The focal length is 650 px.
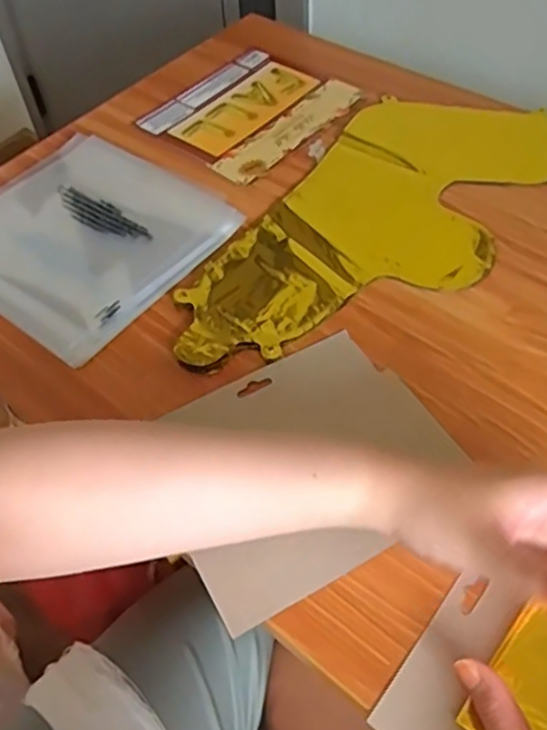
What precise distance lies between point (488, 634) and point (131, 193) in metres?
0.482

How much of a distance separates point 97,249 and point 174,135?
181 mm

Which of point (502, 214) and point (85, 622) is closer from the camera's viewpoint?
point (502, 214)

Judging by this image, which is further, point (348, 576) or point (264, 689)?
point (264, 689)

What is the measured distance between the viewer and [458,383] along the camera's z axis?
0.483 meters

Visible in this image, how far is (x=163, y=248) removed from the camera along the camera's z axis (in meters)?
0.570

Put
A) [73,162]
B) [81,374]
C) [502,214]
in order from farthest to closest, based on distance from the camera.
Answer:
[73,162] > [502,214] > [81,374]

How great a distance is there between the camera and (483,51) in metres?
1.064

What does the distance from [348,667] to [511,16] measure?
1.026 meters

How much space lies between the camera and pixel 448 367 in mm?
492

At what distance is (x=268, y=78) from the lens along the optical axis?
0.729 metres

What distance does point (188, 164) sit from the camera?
2.144 feet

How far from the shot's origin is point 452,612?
1.245ft

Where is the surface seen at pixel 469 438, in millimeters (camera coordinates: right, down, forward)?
(137, 52, 457)

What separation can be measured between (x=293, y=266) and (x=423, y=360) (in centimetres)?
13.9

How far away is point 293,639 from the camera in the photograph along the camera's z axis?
14.85 inches

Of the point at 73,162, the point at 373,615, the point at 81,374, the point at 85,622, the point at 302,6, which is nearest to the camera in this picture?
the point at 373,615

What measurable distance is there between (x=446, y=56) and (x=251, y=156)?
595mm

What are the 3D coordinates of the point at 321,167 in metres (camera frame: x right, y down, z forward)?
(0.046, -0.187, 0.629)

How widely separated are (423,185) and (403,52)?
1.902 feet

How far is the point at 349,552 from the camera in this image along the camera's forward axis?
39.3cm

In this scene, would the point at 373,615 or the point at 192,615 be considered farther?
the point at 192,615

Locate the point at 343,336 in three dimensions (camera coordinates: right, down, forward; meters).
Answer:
(0.054, -0.022, 0.506)
